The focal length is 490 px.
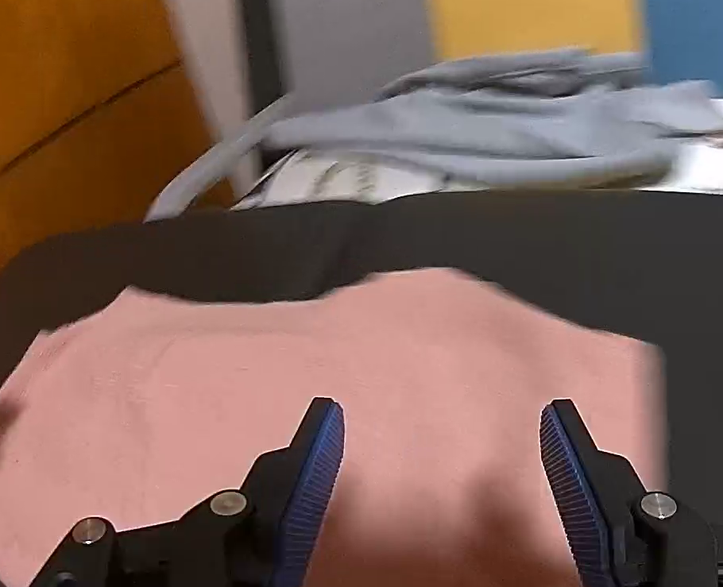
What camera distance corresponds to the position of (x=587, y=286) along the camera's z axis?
0.322 meters

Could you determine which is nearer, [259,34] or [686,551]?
[686,551]

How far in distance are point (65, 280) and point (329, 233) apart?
424 mm

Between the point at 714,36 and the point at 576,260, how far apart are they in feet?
2.291

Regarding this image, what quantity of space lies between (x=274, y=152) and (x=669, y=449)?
89.0 centimetres

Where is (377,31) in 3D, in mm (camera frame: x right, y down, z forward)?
(18, -529, 893)

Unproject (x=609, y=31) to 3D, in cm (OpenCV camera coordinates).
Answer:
(43.2, -47.6, 70.5)

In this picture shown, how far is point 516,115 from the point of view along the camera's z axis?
72.4cm

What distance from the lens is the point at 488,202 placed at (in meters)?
0.448

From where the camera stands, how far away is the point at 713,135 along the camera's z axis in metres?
0.561

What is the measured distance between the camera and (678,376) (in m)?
0.240

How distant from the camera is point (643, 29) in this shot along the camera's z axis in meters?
0.678

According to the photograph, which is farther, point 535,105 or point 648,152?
point 535,105

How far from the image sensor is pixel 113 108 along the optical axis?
120.8 centimetres

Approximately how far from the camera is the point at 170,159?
4.745 ft

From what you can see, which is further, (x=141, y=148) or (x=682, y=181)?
(x=141, y=148)

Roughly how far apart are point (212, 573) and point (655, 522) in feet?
0.233

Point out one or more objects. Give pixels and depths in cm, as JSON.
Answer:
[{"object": "grey garment", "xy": [519, 121], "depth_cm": 69.8}]
